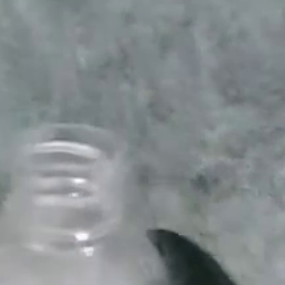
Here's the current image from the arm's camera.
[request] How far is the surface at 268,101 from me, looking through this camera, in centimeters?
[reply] 12.9 cm from the camera.
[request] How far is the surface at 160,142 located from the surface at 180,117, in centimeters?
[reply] Approximately 0.7 cm.
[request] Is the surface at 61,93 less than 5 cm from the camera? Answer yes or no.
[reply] No.
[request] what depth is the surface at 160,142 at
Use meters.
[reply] That's 0.129 m.
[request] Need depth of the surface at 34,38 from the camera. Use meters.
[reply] 0.116 m or so.
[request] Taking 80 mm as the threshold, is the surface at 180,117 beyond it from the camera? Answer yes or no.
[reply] Yes.
